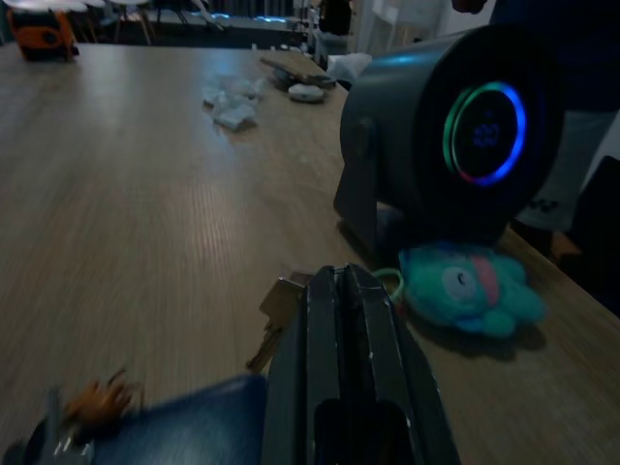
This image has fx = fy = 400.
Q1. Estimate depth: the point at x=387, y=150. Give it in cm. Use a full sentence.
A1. From where the picture was taken, the point at x=387, y=150 is about 26.7 cm away.

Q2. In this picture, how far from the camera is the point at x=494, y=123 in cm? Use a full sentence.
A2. Along the camera's viewing axis, the point at x=494, y=123 is 27.5 cm out.

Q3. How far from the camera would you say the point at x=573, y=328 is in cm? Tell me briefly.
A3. The point at x=573, y=328 is at a depth of 27.8 cm.

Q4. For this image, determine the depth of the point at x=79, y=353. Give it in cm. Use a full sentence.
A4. The point at x=79, y=353 appears at a camera distance of 22.9 cm.

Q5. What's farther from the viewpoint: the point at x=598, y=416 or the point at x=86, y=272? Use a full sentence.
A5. As for the point at x=598, y=416 and the point at x=86, y=272, the farther away is the point at x=86, y=272.

